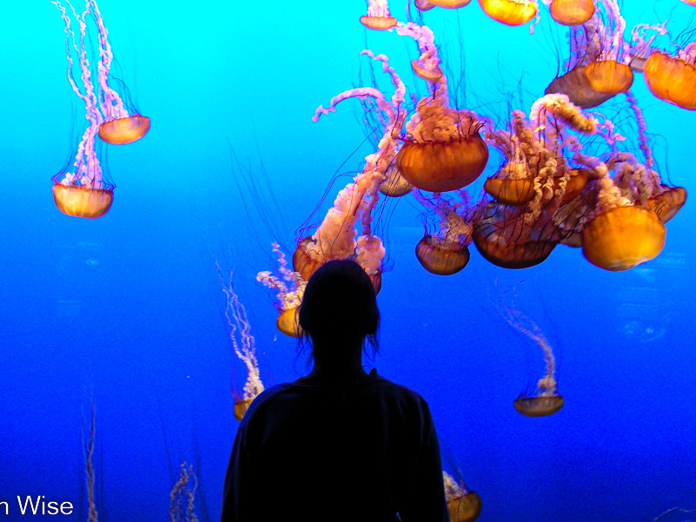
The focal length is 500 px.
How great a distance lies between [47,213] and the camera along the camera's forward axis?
12.2ft

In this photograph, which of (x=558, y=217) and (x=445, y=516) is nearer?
(x=445, y=516)

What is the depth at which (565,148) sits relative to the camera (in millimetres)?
2476

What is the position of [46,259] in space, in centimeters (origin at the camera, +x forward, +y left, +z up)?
(371, 227, 1)

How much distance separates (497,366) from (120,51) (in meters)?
3.69

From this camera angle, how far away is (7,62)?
3718 millimetres

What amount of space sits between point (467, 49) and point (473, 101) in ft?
1.66

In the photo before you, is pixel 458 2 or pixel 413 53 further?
pixel 413 53

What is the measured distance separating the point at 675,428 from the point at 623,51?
3.00 meters

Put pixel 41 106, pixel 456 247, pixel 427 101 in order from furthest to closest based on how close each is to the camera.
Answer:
pixel 41 106 > pixel 456 247 > pixel 427 101

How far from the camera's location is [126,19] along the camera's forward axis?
3633mm

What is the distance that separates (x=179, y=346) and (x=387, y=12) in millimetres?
2760

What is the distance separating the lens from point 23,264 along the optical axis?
373cm

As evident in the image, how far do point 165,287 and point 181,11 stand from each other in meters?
2.08

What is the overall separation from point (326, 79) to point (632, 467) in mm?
3801

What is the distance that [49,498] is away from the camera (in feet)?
12.5

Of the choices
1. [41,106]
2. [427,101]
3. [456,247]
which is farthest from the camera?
[41,106]

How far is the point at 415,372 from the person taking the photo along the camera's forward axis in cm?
390

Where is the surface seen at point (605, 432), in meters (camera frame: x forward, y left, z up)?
(3.92, -2.02, -1.35)

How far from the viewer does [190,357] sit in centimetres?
381

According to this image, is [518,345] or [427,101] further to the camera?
[518,345]

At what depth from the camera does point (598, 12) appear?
2578mm

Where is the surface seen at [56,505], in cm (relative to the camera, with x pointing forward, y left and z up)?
(378, 224, -187)
